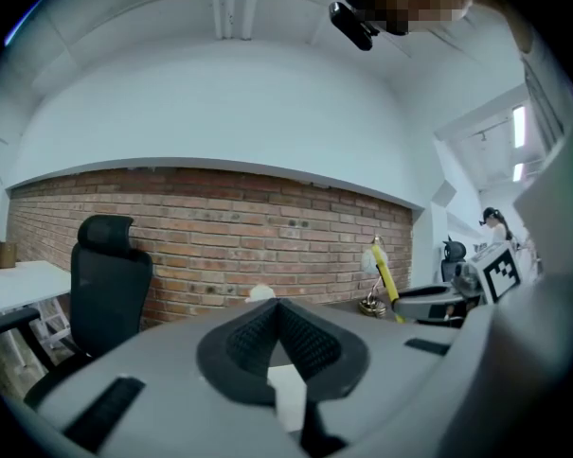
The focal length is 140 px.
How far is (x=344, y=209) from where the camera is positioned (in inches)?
32.88

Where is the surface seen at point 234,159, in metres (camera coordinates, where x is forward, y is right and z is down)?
(0.542, -0.217, -0.294)

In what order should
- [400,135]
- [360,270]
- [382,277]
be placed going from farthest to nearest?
1. [400,135]
2. [360,270]
3. [382,277]

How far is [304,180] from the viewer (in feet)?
2.334

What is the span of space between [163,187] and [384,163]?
1.322 metres

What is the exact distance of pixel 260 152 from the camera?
1.891 feet

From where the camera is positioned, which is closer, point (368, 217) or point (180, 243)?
point (180, 243)

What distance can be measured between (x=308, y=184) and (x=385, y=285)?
683mm

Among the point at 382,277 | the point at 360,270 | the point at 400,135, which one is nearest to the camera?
the point at 382,277

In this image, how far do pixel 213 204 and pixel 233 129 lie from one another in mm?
370

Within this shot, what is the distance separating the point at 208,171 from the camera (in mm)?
633

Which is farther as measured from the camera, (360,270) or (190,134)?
(360,270)

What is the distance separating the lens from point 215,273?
0.606m

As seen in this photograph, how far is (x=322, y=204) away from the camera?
2.607 ft

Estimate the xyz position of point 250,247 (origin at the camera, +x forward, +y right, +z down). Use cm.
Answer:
(66.4, -17.1, 8.9)

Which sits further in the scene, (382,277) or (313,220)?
(313,220)

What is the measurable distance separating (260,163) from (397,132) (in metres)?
1.253

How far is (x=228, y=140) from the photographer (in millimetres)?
541

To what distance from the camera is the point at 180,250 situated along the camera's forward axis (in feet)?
1.865

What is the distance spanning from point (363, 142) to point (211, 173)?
0.911m

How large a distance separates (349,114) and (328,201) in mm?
632

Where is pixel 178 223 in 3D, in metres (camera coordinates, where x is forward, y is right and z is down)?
(0.575, -0.511, -0.025)

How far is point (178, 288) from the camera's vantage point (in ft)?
1.794
